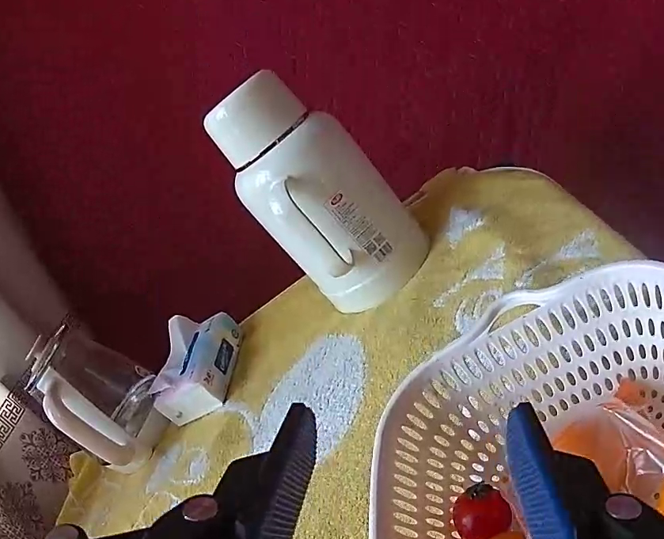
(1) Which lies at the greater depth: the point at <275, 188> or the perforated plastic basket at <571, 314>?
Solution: point at <275, 188>
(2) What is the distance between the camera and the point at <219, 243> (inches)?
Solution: 42.7
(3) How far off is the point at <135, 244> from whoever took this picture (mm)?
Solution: 1131
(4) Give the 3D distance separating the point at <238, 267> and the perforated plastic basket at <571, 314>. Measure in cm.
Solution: 94.2
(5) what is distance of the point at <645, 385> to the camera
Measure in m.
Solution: 0.204
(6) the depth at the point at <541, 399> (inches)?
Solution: 9.1
